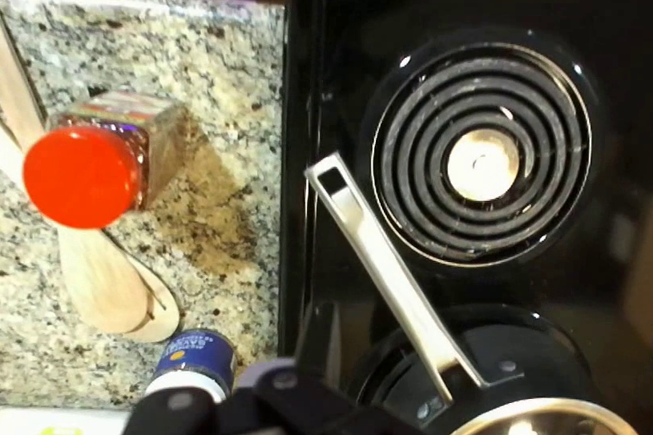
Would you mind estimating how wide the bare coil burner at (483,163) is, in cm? 15.9 cm.
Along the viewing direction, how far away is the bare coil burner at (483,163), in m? 0.431 m.
